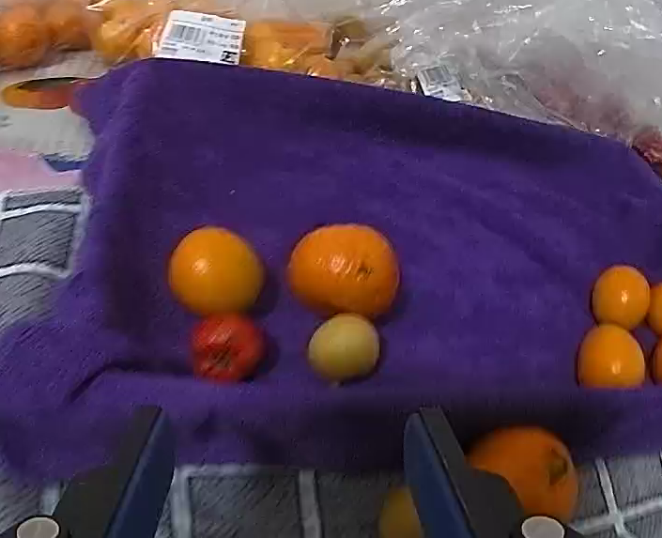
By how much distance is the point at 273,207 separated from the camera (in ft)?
0.885

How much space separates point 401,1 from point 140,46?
0.571ft

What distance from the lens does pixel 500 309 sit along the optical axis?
26.2 centimetres

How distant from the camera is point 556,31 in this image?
1.094 ft

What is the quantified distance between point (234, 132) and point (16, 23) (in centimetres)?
17.1

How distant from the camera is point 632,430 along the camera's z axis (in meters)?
0.208

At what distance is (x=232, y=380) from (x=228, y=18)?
24.6 cm

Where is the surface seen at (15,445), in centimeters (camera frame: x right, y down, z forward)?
(-9.0, 5.1, 14.3)

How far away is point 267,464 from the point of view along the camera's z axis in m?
0.179

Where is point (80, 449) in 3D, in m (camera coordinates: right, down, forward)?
(-0.071, 0.052, 0.148)

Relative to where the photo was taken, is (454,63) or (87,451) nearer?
(87,451)

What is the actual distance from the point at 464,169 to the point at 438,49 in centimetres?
7.9

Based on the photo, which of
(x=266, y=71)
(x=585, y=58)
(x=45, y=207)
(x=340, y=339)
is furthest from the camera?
(x=585, y=58)

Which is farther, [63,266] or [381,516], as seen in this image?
[63,266]

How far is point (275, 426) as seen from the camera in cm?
16.4

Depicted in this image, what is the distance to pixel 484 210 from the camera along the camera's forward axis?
1.021 feet

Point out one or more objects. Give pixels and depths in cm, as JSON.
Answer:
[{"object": "yellow-green fruit", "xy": [342, 345], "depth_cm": 19.9}, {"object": "yellow fruit", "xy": [401, 523], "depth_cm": 16.1}, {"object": "purple towel", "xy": [393, 186], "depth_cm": 30.9}, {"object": "small red fruit", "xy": [226, 345], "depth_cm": 18.5}]

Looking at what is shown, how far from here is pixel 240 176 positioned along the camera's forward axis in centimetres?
27.9
